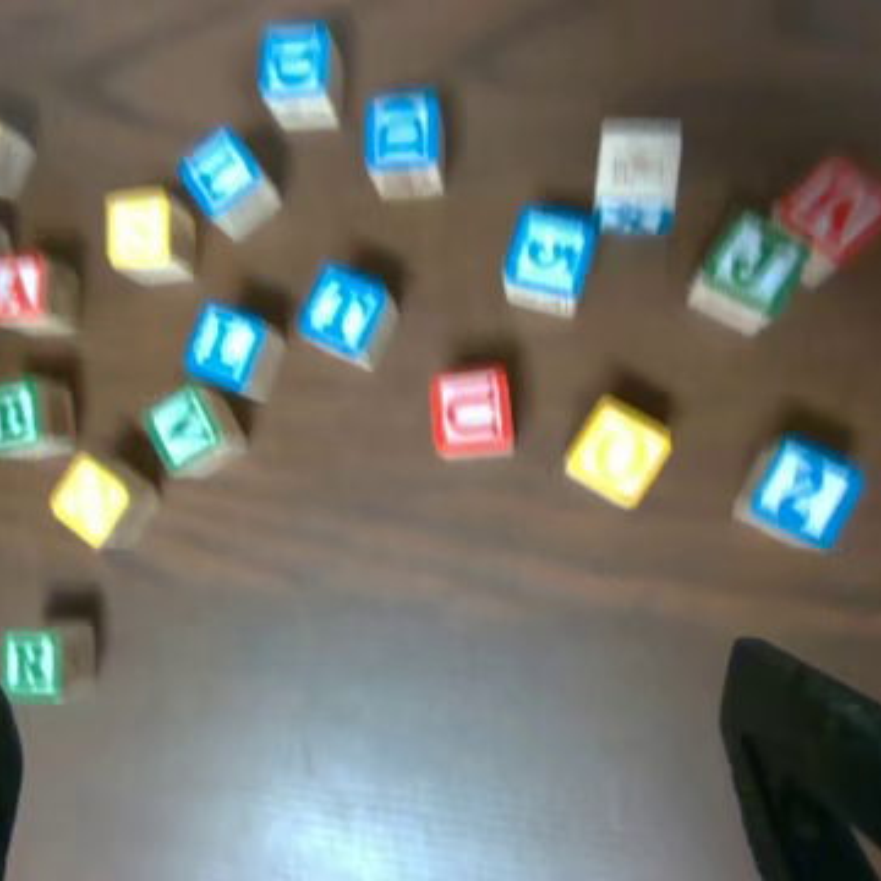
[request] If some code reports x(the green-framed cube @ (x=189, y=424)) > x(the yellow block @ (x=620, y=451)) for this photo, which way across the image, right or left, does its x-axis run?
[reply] left
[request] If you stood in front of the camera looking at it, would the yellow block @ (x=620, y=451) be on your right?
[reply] no
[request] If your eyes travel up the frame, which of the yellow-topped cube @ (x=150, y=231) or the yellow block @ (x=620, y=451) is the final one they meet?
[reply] the yellow-topped cube
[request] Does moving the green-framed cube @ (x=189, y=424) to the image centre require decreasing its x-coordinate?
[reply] no
